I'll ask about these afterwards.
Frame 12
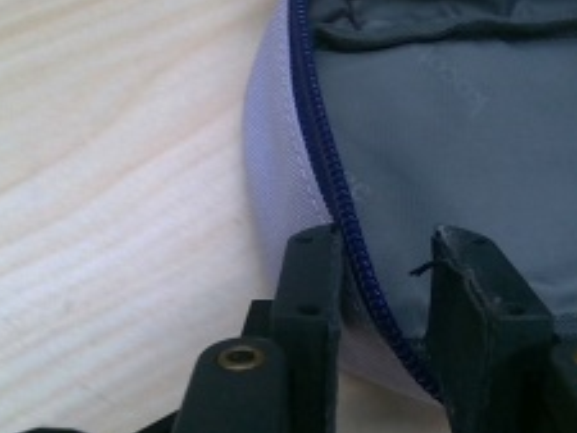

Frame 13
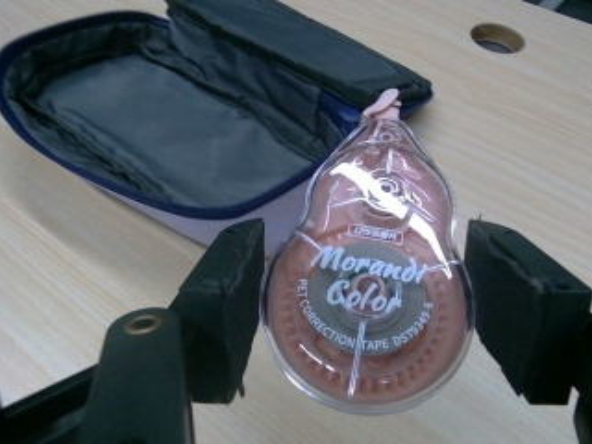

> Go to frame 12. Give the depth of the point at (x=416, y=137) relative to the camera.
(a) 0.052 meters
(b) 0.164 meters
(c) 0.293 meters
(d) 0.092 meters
b
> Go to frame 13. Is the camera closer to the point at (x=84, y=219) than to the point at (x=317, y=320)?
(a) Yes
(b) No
b
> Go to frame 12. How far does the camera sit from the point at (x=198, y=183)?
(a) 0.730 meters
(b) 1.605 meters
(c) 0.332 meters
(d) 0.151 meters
d
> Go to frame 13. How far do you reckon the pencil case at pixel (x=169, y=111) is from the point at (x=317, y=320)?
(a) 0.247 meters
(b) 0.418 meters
a
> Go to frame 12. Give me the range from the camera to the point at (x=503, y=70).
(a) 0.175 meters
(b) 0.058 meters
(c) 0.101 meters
a
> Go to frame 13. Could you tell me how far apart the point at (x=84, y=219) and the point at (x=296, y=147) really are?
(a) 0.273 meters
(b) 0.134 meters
b
